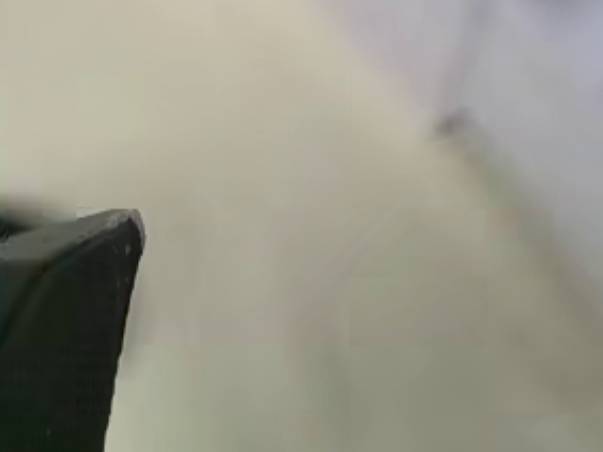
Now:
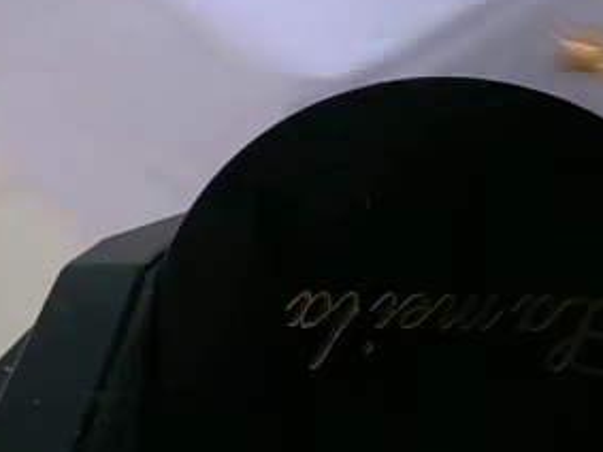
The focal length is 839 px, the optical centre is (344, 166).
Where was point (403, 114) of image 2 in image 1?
moved
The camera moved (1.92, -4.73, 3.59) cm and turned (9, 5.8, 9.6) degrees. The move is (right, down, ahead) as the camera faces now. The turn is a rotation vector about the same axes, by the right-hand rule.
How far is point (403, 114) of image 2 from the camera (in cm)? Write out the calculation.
In image 1: it moved, so can't triangulate
Depth ≈ 7.6 cm
